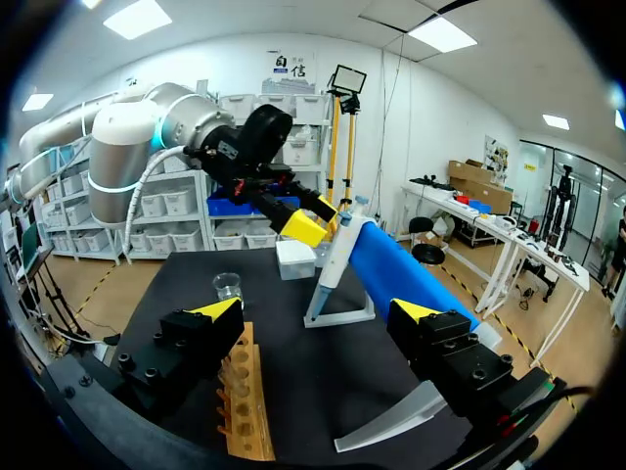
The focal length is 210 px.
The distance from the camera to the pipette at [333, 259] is 11.5 in.
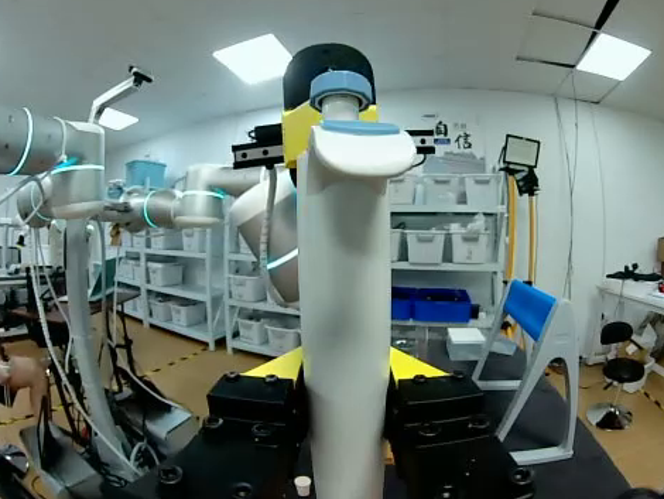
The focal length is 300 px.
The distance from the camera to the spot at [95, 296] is 53.5 in.
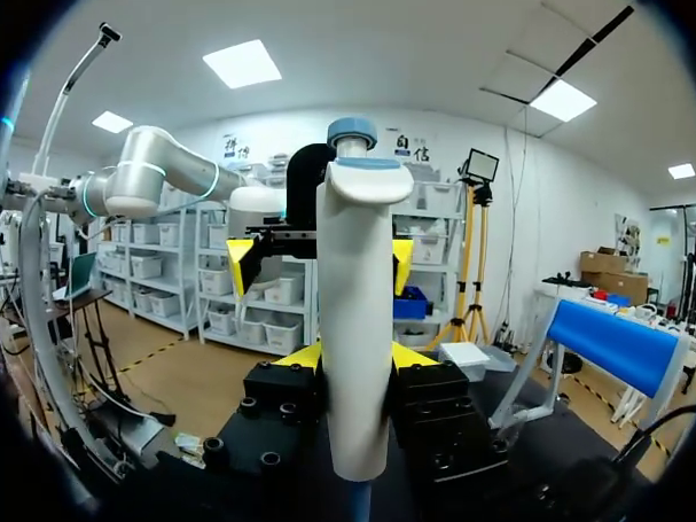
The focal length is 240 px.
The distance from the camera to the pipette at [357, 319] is 2.8 in.
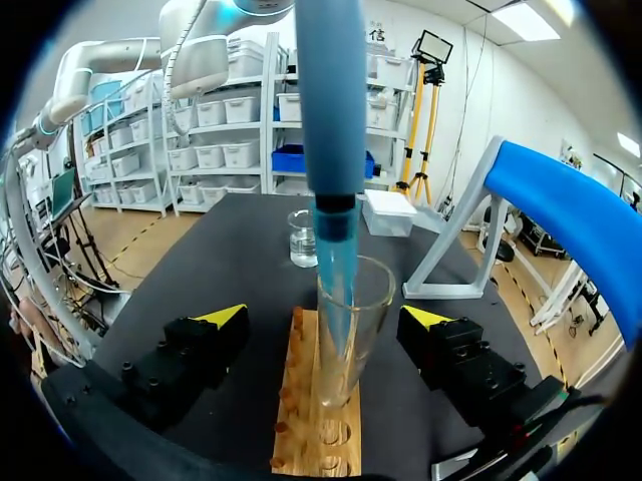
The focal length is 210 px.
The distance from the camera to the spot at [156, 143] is 74.4 in.
